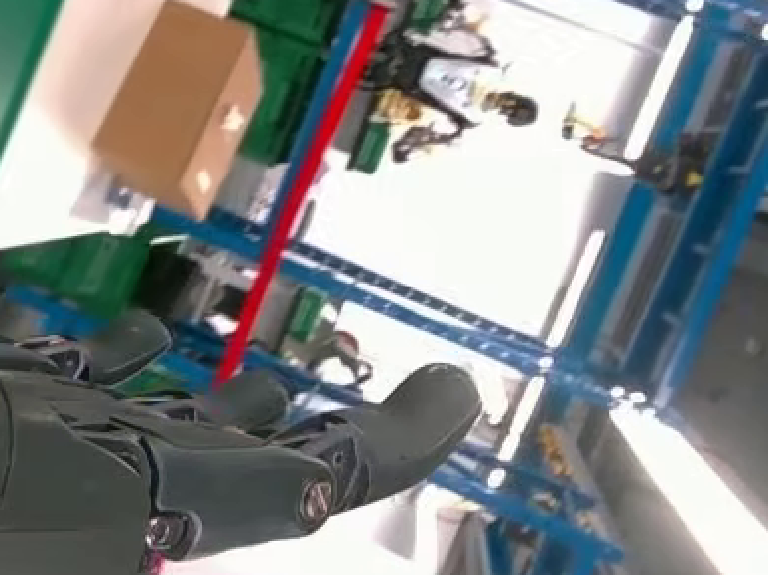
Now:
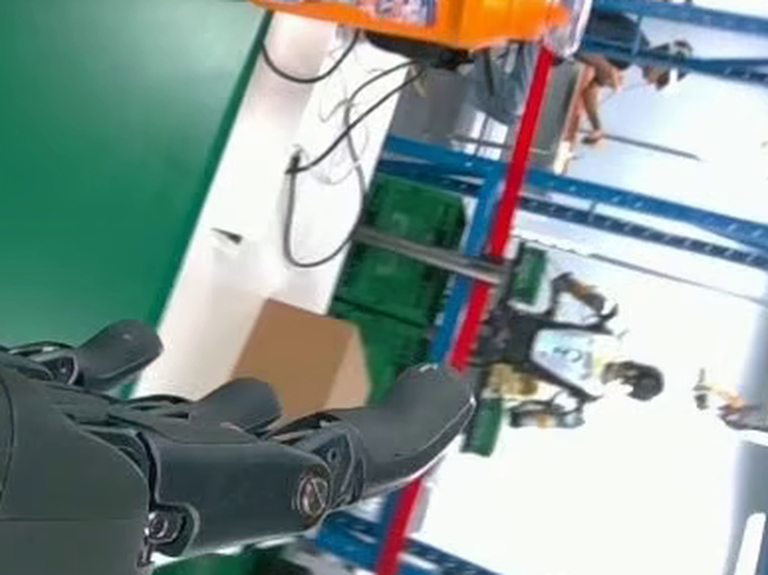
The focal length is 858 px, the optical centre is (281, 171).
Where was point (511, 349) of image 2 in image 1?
[401, 76]
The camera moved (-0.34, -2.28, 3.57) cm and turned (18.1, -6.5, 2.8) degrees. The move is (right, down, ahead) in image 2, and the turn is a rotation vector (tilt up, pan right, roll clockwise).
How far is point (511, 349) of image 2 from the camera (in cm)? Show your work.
Match in image 1: (401, 76)
Lens distortion: small
Without the rotation = (401, 76) rotated by (-18.1, 6.5, -2.8) degrees = (507, 343)
Disparity in y = 343 − 349 = -6 px, too small to triangulate
Estimated depth ≈ 317.2 cm
